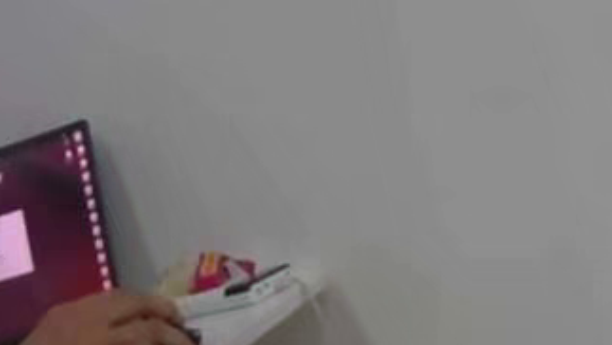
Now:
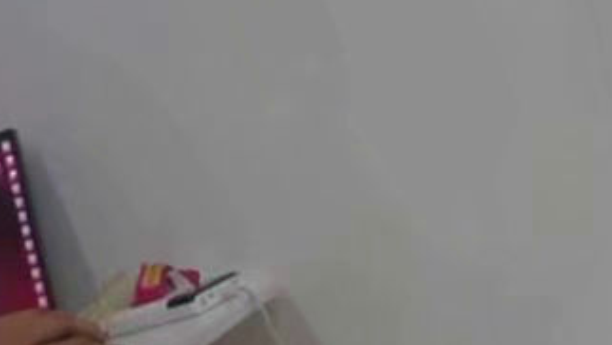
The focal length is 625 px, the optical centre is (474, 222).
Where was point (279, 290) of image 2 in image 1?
[329, 283]
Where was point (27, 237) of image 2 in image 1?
[95, 223]
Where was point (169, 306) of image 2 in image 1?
[226, 294]
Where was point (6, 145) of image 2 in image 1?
[78, 135]
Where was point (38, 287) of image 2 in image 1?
[104, 270]
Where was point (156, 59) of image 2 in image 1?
[219, 56]
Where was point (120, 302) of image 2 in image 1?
[179, 288]
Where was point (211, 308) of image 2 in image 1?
[265, 297]
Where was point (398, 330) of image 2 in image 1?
[443, 326]
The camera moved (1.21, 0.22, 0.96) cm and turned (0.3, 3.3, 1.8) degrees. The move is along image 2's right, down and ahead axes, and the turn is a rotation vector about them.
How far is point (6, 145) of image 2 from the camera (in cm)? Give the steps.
Same point in image 1: (78, 135)
Lens distortion: too large to triangulate
Depth by eye ~ 67.2 cm
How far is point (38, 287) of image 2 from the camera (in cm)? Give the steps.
Same point in image 1: (104, 270)
Lens distortion: small
With the camera's turn undone = (104, 270) rotated by (-0.3, -3.3, -1.8) degrees = (55, 288)
Parallax in x = 55 - 38 = 17 px
Pixels from centre = 55 - 474 = -419 px
Depth = (focal length * move right - pixels from centre * move ahead) / parallax = (625 * 1.21 - (-419) * 0.96) / 17 = (756.25 - (-402.24)) / 17 = 1158.49 / 17 = 68.1 cm
